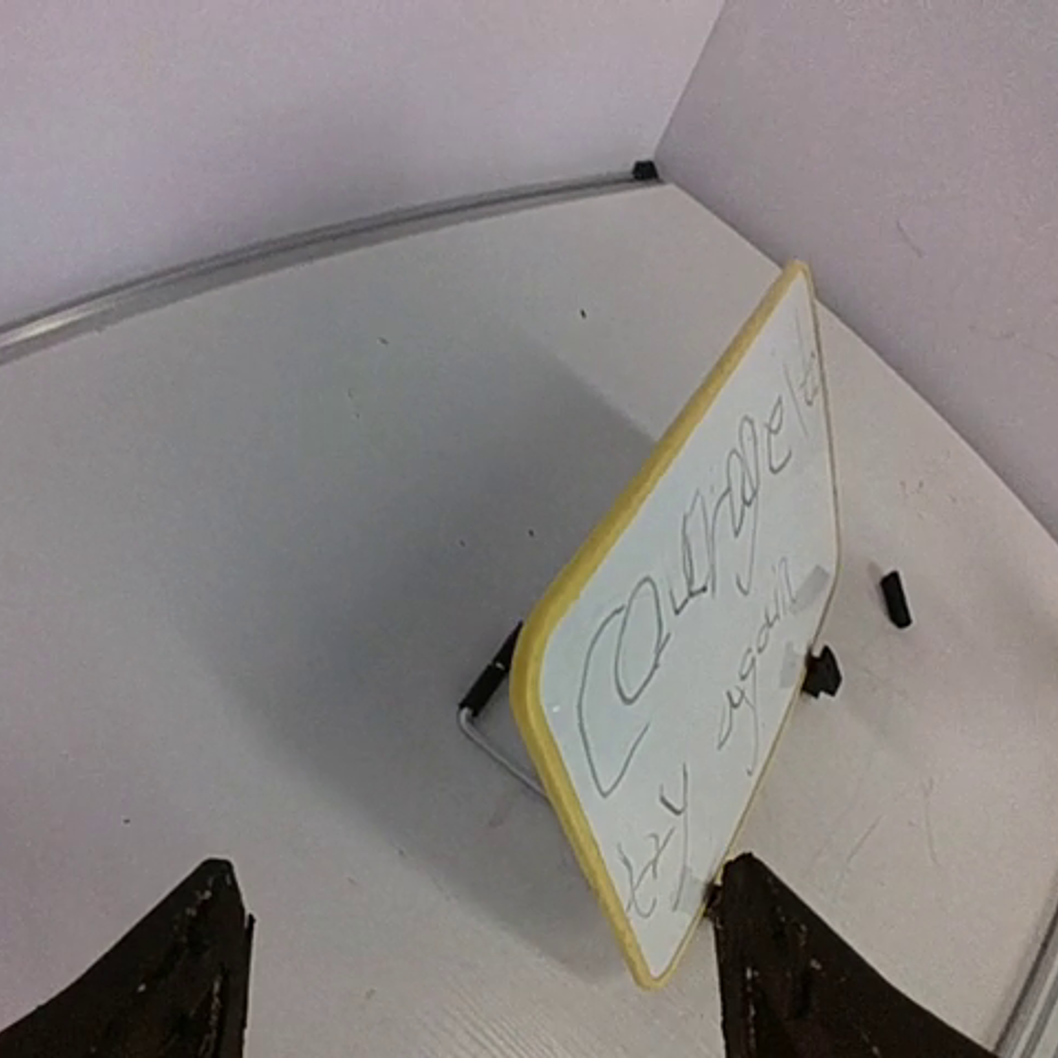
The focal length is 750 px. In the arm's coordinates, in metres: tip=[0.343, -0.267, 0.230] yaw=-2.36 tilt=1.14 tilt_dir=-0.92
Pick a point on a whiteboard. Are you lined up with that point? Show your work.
Whiteboard: at (664, 649)
Going straight down, the gripper lands at: (338, 978)
Error right in the picture ≈ 0.081 m
Error up in the picture ≈ 0.096 m
Picture right, in the arm's axes = (cos(yaw), sin(yaw)) = (cos(-2.36), sin(-2.36)) = (-0.710, -0.704)
Picture up, in the arm's axes = (-sin(yaw), cos(yaw)) = (0.704, -0.710)
Move = error right × picture right + error up × picture up = 0.081 × (-0.710, -0.704) + 0.096 × (0.704, -0.710) = (0.010, -0.125) m
New position = tip + move = (0.343, -0.267) + (0.010, -0.125) = (0.353, -0.392) m
Length of the move = √(0.010² + (-0.125)²) = 0.125 m
Lined up (within 0.02 m)? 0.125 ≥ 0.02, so no
